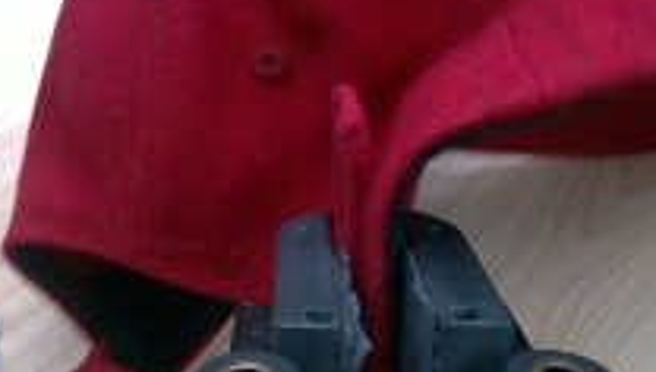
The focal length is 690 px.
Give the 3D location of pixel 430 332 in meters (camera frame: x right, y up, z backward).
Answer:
(0.012, -0.017, -0.080)

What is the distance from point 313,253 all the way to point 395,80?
5.7 cm

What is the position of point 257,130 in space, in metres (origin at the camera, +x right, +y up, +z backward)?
(-0.015, 0.011, -0.141)

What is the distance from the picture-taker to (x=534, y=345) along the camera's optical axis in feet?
0.685

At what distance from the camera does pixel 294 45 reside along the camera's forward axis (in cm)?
14.4

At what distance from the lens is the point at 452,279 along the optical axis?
0.086 m

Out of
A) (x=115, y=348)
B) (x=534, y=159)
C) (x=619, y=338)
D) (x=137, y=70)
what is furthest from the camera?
(x=534, y=159)

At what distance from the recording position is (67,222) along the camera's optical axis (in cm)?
12.9

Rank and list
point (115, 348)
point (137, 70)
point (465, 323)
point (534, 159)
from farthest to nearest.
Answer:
1. point (534, 159)
2. point (115, 348)
3. point (137, 70)
4. point (465, 323)

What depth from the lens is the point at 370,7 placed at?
141 millimetres

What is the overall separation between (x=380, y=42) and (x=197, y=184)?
4.7cm

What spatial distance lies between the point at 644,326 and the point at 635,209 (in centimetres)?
4.8

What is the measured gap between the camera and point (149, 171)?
0.416 feet

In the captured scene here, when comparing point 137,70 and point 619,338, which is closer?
point 137,70

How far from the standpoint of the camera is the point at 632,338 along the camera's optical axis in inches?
8.43

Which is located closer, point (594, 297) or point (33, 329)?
point (33, 329)

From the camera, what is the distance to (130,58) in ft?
0.439

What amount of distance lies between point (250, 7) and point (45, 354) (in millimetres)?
118

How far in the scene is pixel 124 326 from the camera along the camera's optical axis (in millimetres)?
174

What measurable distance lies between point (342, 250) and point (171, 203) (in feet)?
0.139

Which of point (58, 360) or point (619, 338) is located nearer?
point (58, 360)

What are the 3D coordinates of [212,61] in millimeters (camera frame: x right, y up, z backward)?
(-23, 25, -139)
